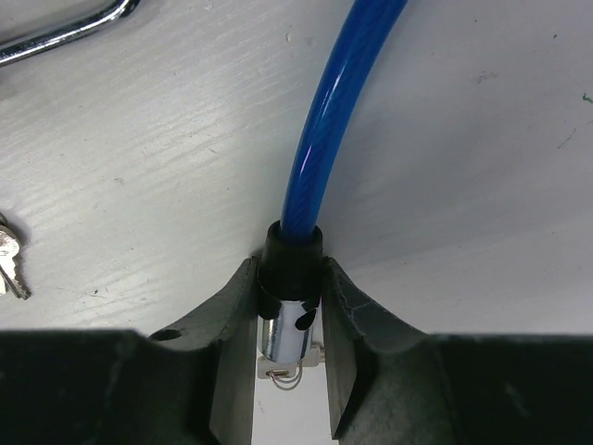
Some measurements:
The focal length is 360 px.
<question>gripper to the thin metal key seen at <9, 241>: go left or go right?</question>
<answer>Left.</answer>
